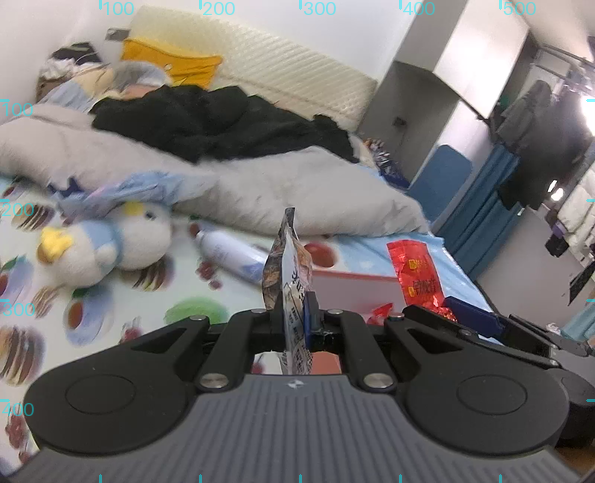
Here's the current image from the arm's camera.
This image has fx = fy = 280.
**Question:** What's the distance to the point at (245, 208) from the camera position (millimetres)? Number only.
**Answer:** 622

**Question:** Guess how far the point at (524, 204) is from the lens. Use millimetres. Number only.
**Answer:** 1293

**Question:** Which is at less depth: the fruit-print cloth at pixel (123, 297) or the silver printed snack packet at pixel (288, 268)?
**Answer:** silver printed snack packet

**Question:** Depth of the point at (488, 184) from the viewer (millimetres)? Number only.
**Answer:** 2089

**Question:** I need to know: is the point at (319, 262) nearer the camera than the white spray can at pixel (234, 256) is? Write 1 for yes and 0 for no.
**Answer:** 0

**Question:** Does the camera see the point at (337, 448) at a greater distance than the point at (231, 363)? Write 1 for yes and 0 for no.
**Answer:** 0

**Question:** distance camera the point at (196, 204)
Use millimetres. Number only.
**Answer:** 590

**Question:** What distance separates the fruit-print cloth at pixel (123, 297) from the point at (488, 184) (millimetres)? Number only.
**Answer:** 2724

